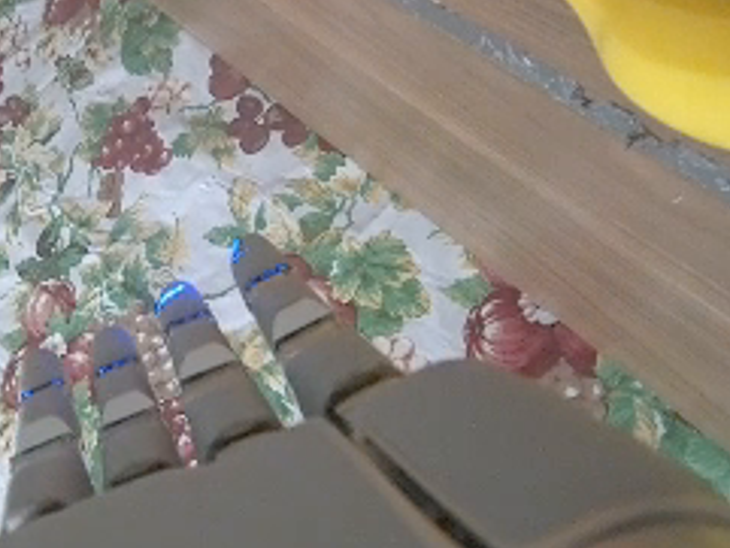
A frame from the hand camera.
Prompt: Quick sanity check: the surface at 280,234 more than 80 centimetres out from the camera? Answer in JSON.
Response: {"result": false}

